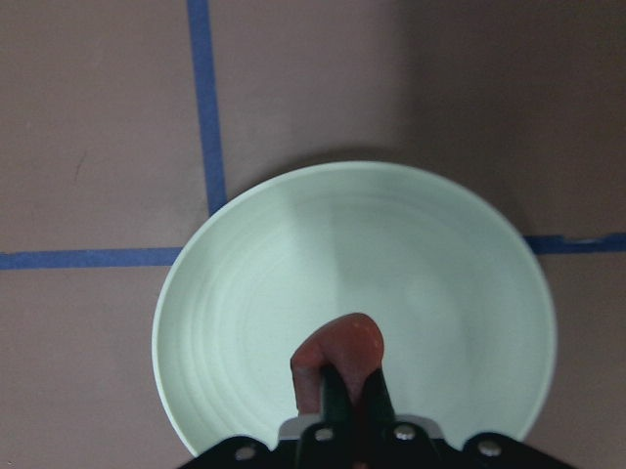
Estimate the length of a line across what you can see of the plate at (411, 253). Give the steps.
Actual span ≈ 18.9 cm
Edges: (155, 311), (552, 299)
Span in the image = √((552 - 155)² + (311 - 299)²) = 397 px
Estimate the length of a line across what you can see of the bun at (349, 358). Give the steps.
Actual span ≈ 3.2 cm
Edges: (293, 372), (383, 351)
Span in the image = √((383 - 293)² + (372 - 351)²) = 92 px
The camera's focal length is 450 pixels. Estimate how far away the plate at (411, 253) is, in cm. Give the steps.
Depth = focal length · actual span / span in the image = 450 · 18.9 / 397 = 21.4 cm
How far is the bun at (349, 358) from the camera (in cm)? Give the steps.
Depth = focal length · actual span / span in the image = 450 · 3.2 / 92 = 15.7 cm
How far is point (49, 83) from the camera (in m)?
0.224
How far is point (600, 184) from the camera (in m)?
0.223
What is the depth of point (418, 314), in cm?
24.1
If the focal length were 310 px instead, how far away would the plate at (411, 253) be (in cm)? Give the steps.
Depth = focal length · actual span / span in the image = 310 · 18.9 / 397 = 14.8 cm
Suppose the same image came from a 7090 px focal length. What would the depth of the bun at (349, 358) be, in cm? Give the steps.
Depth = focal length · actual span / span in the image = 7090 · 3.2 / 92 = 246.6 cm
